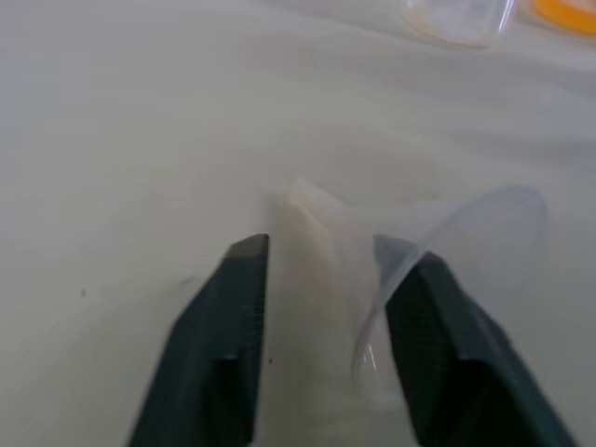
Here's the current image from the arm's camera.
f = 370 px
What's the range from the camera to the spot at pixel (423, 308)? Approximately 6.9 centimetres.
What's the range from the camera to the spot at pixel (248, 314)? Approximately 6.6 centimetres.
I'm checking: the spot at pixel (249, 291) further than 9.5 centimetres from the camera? No.
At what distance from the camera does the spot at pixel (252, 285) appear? Approximately 7.1 centimetres.
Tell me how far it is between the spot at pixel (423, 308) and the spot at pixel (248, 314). Approximately 3.3 centimetres.
